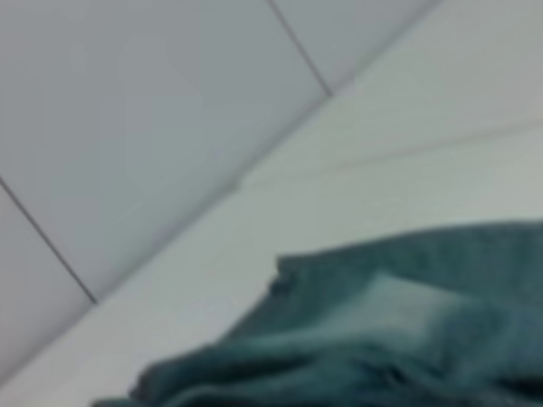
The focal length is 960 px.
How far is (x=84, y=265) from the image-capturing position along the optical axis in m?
1.003

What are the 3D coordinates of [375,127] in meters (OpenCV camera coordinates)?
(0.102, -0.074, 0.930)

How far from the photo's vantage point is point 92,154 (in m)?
1.008

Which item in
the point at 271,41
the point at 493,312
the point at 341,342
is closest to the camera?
the point at 493,312

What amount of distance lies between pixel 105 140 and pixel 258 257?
0.947ft

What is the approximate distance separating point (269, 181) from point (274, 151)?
0.365ft

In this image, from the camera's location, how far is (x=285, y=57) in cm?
113.4

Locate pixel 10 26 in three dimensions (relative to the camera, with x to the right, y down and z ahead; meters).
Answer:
(-0.264, -0.179, 0.964)

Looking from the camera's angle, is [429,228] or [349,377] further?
[429,228]

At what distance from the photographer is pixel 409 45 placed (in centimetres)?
115.0

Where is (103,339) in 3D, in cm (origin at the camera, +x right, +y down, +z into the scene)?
(-15.2, 12.4, 87.5)

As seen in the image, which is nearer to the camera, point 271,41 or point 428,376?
point 428,376

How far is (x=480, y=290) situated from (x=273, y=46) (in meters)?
0.658

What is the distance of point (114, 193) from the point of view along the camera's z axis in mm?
1021

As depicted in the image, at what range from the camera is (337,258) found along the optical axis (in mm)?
664

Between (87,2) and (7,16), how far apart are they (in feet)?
0.289

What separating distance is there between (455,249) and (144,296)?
424 mm

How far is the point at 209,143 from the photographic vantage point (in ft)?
3.545

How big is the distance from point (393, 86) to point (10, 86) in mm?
399

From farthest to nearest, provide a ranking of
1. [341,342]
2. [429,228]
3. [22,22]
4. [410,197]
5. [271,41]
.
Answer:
1. [271,41]
2. [22,22]
3. [410,197]
4. [429,228]
5. [341,342]

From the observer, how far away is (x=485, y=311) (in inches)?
17.21

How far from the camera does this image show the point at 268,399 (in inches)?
20.10

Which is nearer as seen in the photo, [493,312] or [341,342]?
[493,312]
